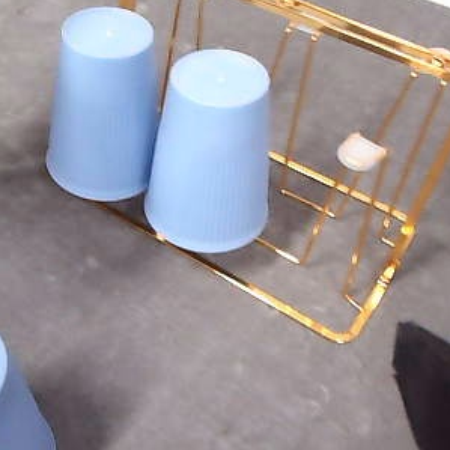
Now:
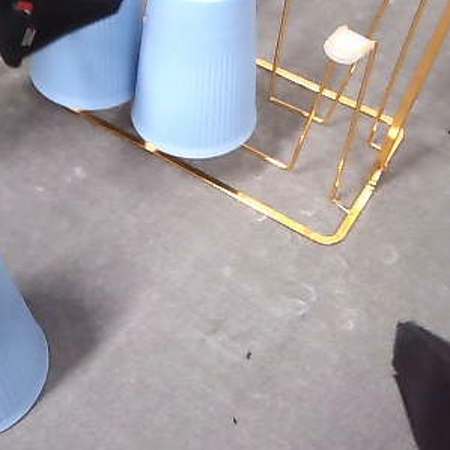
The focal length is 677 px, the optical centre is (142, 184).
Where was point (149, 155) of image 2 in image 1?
[161, 246]
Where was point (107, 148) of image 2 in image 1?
[120, 238]
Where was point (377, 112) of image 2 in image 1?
[388, 207]
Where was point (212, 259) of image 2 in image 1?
[224, 356]
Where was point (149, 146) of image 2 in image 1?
[161, 236]
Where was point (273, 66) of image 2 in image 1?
[285, 160]
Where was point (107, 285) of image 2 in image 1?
[118, 381]
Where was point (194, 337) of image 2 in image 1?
[206, 439]
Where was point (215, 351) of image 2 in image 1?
out of view
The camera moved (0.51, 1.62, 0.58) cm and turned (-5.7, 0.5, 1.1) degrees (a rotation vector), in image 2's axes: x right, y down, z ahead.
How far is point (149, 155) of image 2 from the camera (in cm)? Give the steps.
Match in image 1: (161, 246)
Lens distortion: small
With the camera's turn undone = (161, 246) rotated by (5.7, -0.5, -1.1) degrees = (156, 178)
Disparity in y = 178 - 155 = 23 px
Pixels from centre = 178 - 184 = -6 px
Depth = (focal length * move down - pixels from centre * move ahead) / disparity = (677 * 1.62 - (-6) * 0.58) / 23 = (1096.74 - (-3.48)) / 23 = 1100.22 / 23 = 47.8 cm
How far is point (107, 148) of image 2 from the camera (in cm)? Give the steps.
Match in image 1: (120, 238)
Lens distortion: small
With the camera's turn undone = (120, 238) rotated by (5.7, -0.5, -1.1) degrees = (115, 171)
Disparity in y = 171 - 148 = 23 px
Pixels from centre = 171 - 184 = -13 px
Depth = (focal length * move down - pixels from centre * move ahead) / disparity = (677 * 1.62 - (-13) * 0.58) / 23 = (1096.74 - (-7.54)) / 23 = 1104.28 / 23 = 48.0 cm
